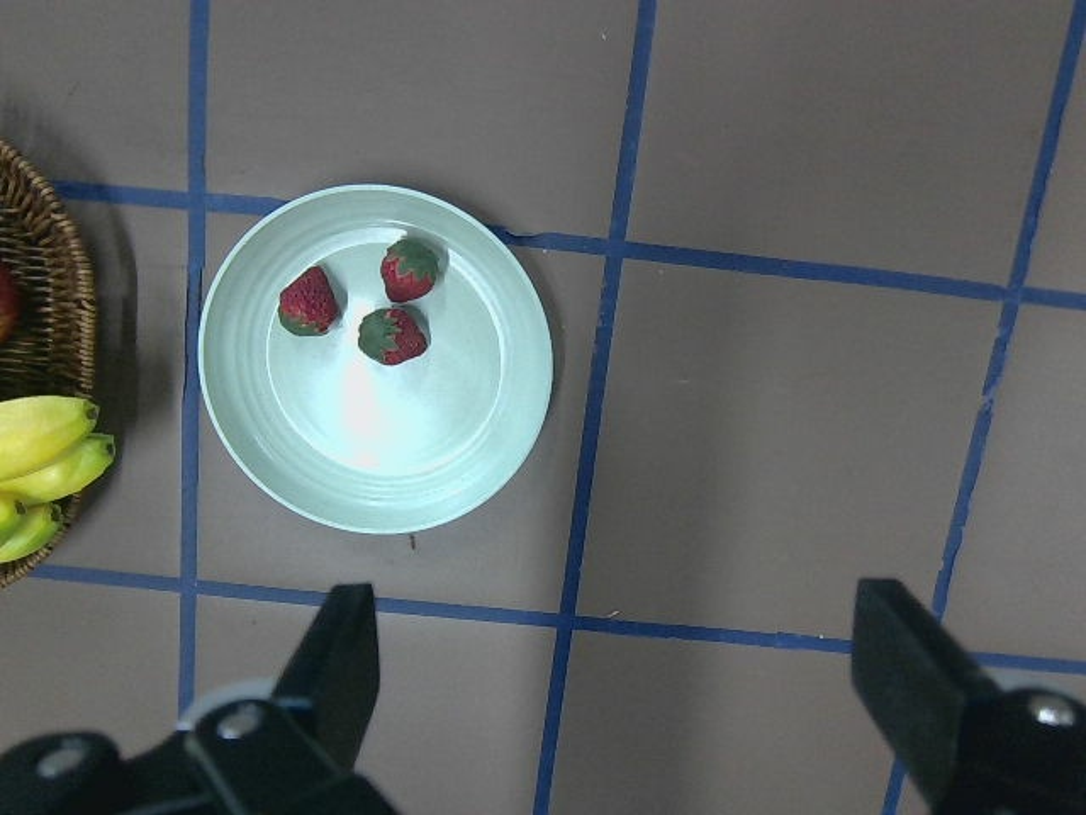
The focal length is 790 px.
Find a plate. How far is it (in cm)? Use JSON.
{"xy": [440, 469], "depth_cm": 47.7}
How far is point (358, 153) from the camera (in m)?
0.446
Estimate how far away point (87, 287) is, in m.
0.420
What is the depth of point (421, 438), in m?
0.476
